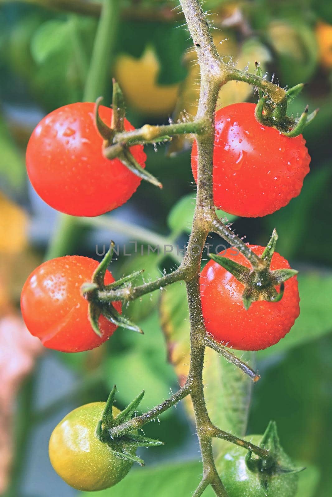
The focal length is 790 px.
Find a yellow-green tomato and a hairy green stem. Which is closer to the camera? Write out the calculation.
Yellow-green tomato: at (85, 451), depth ≈ 18.0 cm
Hairy green stem: at (160, 131), depth ≈ 15.7 cm
Depths: 15.7 < 18.0
Closer to the camera: hairy green stem
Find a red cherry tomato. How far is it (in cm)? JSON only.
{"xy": [254, 164], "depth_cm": 17.3}
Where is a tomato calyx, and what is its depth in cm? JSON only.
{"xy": [119, 129], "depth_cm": 16.6}
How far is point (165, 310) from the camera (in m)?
0.241
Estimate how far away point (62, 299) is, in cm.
17.5
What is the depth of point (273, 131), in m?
0.175
